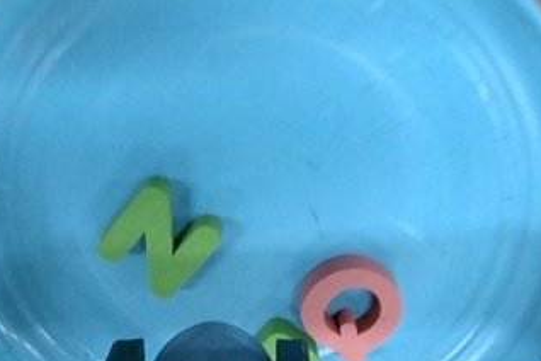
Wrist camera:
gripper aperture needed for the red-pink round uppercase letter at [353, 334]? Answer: 1.3 inches
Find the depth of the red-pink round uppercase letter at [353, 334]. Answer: 8.4 inches
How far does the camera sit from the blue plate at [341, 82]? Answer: 7.6 inches
